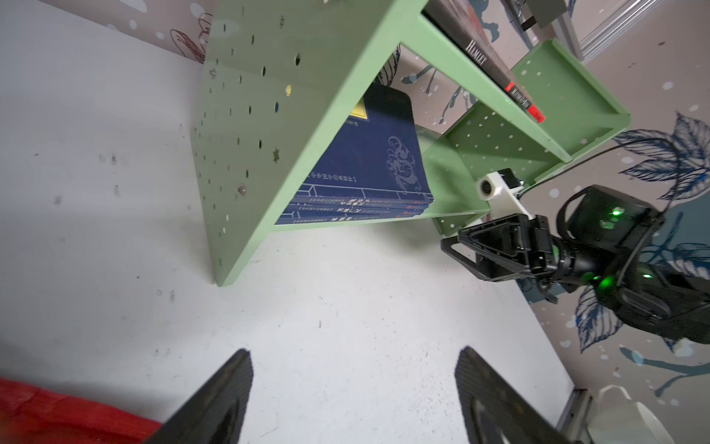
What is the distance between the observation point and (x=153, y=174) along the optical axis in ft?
0.91

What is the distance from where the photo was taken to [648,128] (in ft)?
1.91

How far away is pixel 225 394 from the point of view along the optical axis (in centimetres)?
7.5

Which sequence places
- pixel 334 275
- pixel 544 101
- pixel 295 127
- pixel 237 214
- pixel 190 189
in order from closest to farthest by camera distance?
pixel 295 127 < pixel 237 214 < pixel 190 189 < pixel 334 275 < pixel 544 101

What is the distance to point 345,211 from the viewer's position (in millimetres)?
223

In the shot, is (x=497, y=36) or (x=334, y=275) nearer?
(x=334, y=275)

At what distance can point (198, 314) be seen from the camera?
0.24 meters

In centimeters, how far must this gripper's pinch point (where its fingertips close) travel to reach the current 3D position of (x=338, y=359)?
23.2

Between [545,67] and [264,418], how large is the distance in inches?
25.04

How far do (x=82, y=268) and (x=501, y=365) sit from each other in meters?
0.63

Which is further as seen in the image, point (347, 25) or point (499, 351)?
point (499, 351)

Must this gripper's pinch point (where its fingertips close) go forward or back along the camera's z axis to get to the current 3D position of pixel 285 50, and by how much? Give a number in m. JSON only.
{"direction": "forward", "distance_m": 0.042}

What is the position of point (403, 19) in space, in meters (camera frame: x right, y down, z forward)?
(0.018, -0.066, 0.089)

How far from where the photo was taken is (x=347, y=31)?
10.0cm

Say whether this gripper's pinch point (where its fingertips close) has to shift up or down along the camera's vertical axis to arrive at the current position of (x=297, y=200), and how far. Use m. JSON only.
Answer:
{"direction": "up", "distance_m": 0.062}

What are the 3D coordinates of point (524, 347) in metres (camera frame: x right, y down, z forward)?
(0.391, 0.280, 0.571)

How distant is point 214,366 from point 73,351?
9.7 centimetres

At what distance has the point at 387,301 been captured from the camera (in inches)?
15.37

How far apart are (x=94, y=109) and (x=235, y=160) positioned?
0.21 meters

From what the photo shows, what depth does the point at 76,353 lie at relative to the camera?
7.21 inches

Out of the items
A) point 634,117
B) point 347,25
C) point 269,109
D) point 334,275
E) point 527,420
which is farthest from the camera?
point 634,117

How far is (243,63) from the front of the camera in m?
0.18

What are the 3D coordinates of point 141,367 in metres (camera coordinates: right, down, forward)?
(-0.170, 0.113, 0.199)

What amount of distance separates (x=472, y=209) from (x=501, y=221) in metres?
0.15

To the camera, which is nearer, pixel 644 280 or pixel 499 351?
pixel 644 280

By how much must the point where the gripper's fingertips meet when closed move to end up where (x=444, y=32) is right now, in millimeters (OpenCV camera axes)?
(40, -125, 13)

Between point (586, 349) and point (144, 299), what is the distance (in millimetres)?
941
